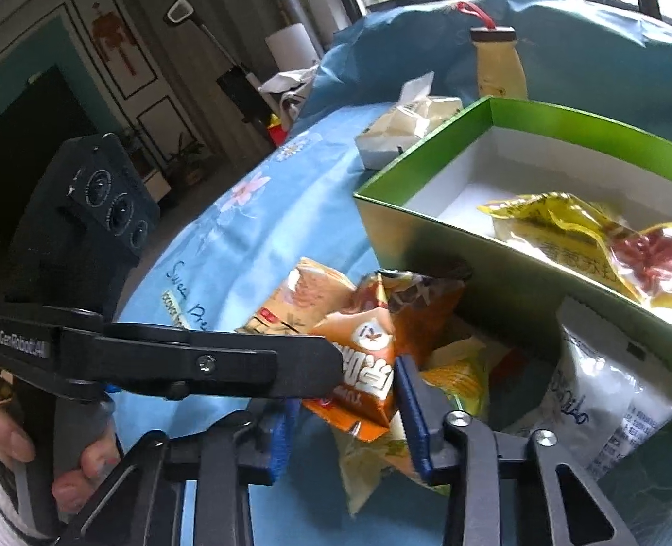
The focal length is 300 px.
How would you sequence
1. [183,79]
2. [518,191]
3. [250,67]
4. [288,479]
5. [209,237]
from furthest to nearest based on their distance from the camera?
[183,79] > [250,67] > [209,237] > [518,191] > [288,479]

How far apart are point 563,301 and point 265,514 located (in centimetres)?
18.5

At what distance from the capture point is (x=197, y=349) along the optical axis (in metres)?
0.069

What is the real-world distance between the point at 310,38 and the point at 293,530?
1349 mm

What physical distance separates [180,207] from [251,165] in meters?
0.610

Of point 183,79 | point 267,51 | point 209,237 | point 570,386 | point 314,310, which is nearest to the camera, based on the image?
point 570,386

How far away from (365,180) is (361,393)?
27.4 centimetres

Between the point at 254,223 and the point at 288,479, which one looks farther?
the point at 254,223

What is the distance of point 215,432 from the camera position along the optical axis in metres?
0.069

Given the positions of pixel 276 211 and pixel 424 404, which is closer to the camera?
pixel 424 404

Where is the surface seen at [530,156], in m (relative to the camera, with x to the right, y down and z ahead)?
(0.192, -0.119, 0.237)

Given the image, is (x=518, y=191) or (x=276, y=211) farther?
(x=276, y=211)

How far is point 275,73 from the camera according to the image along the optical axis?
1.173 metres

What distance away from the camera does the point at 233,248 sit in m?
0.328

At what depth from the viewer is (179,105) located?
186.1cm

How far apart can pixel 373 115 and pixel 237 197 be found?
263 millimetres

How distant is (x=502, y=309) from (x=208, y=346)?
13.3cm

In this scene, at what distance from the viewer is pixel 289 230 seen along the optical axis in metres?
0.298

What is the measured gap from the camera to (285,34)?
32.85 inches

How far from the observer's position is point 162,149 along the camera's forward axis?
74.07 inches

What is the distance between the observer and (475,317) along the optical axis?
160 millimetres

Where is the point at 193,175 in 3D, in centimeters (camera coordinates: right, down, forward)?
(-110.0, -76.1, 204.7)

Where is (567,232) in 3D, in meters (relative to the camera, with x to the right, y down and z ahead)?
(0.140, -0.026, 0.142)
